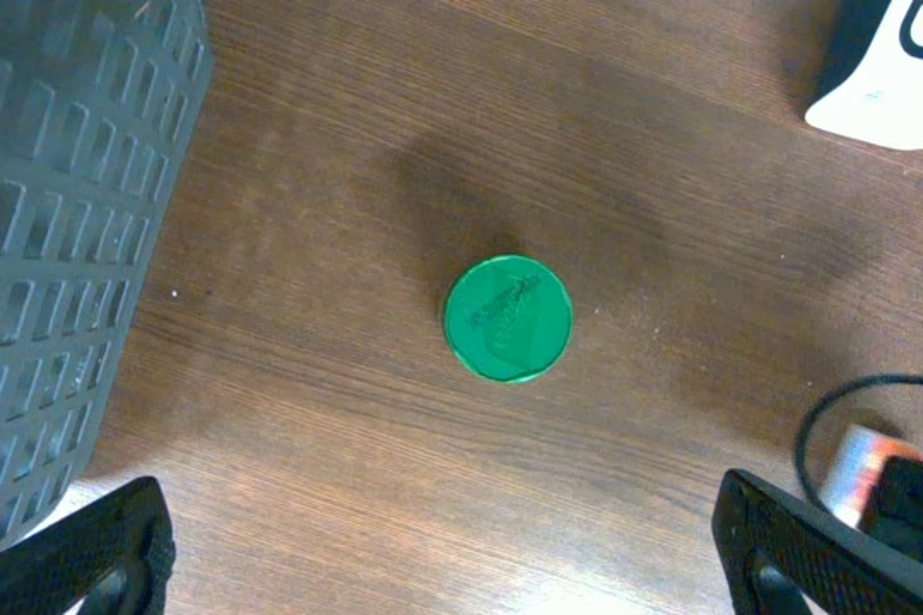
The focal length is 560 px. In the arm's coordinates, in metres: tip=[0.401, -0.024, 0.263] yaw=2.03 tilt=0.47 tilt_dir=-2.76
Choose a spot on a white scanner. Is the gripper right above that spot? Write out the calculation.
White scanner: at (906, 74)
Where the gripper would land: (429, 365)
Error right in the picture ≈ 0.270 m
Error up in the picture ≈ 0.173 m
Picture right, in the arm's axes = (cos(yaw), sin(yaw)) = (cos(2.03), sin(2.03)) = (-0.443, 0.896)
Picture up, in the arm's axes = (-sin(yaw), cos(yaw)) = (-0.896, -0.443)
Move = error right × picture right + error up × picture up = 0.270 × (-0.443, 0.896) + 0.173 × (-0.896, -0.443) = (-0.275, 0.165) m
Target = tip + move = (0.401, -0.024) + (-0.275, 0.165) = (0.126, 0.141) m
Length of the move = √((-0.275)² + 0.165²) = 0.321 m
Lined up (within 0.02 m)? 0.321 ≥ 0.02, so no
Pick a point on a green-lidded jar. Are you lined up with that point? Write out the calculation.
Green-lidded jar: at (506, 316)
Where the gripper would land: (429, 365)
Error right in the picture ≈ 0.039 m
Error up in the picture ≈ 0.033 m
Picture right, in the arm's axes = (cos(yaw), sin(yaw)) = (cos(2.03), sin(2.03)) = (-0.443, 0.896)
Picture up, in the arm's axes = (-sin(yaw), cos(yaw)) = (-0.896, -0.443)
Move = error right × picture right + error up × picture up = 0.039 × (-0.443, 0.896) + 0.033 × (-0.896, -0.443) = (-0.047, 0.020) m
Target = tip + move = (0.401, -0.024) + (-0.047, 0.020) = (0.354, -0.004) m
Length of the move = √((-0.047)² + 0.020²) = 0.051 m
Lined up (within 0.02 m)? 0.051 ≥ 0.02, so no
